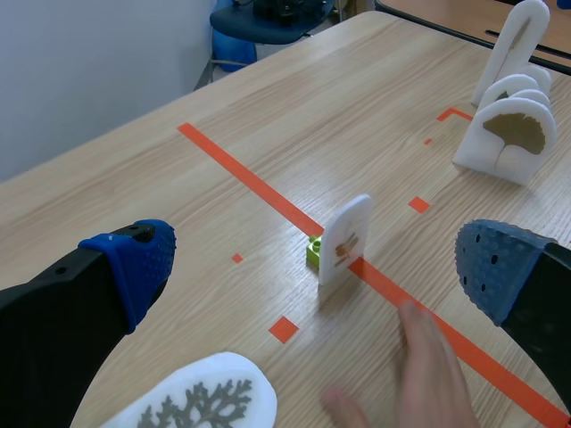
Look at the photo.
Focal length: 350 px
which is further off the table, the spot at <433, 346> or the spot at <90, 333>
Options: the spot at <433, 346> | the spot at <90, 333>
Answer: the spot at <90, 333>
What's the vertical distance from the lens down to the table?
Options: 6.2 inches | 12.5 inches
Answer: 12.5 inches
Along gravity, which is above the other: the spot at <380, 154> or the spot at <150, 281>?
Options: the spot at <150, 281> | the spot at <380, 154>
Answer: the spot at <150, 281>
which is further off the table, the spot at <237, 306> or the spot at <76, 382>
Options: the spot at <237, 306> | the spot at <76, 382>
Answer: the spot at <76, 382>
